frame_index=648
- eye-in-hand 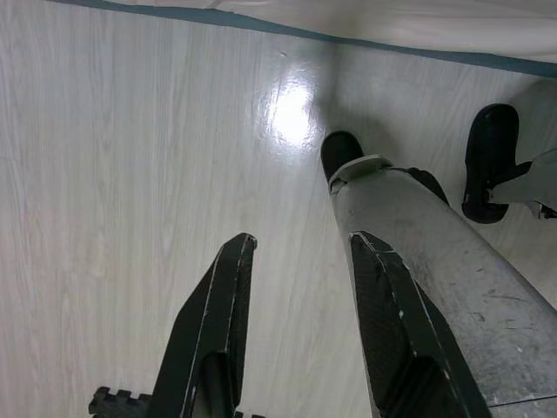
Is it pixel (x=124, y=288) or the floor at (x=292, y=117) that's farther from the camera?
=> pixel (x=124, y=288)
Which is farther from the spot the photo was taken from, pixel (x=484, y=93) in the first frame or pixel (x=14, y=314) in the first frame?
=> pixel (x=14, y=314) in the first frame
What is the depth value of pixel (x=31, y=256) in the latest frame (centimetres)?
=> 74
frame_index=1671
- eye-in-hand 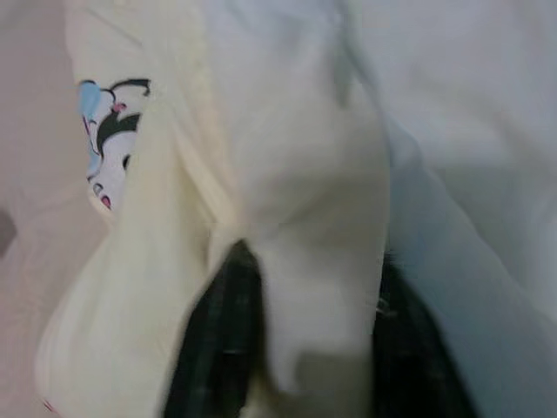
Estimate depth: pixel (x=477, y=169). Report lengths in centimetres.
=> 12
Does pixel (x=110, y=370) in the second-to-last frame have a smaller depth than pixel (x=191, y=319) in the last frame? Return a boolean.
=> False
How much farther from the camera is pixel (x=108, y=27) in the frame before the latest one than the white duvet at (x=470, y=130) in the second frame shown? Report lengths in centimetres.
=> 47
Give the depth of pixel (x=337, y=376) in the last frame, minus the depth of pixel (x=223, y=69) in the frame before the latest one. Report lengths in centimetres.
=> -53
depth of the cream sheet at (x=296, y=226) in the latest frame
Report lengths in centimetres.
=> 8
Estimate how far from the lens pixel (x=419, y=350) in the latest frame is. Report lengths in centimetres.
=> 7
